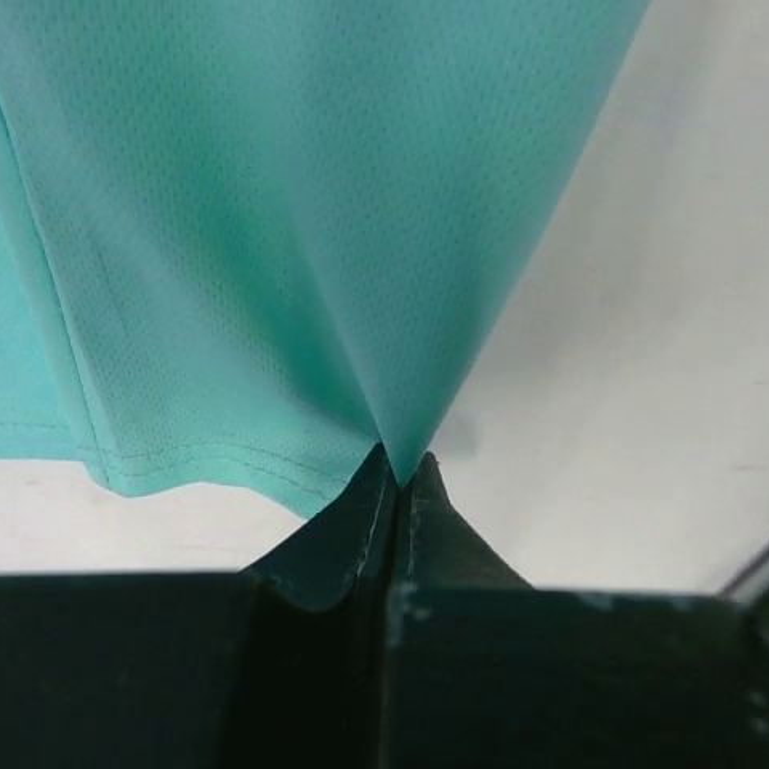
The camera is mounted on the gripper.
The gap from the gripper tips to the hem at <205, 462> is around 0.06 m.
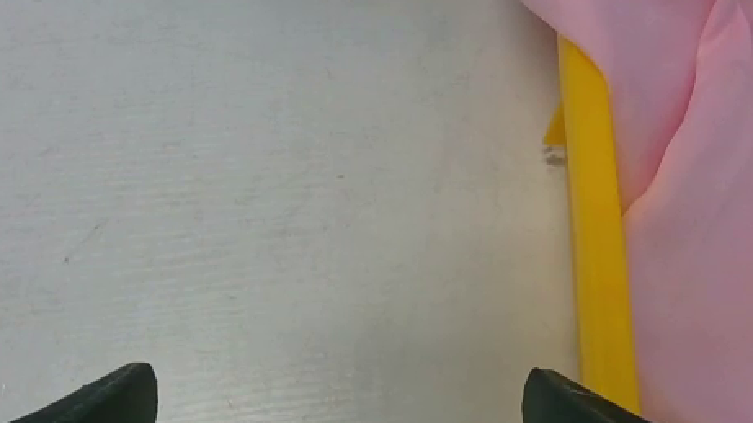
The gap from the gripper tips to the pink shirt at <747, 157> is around 0.17 m.
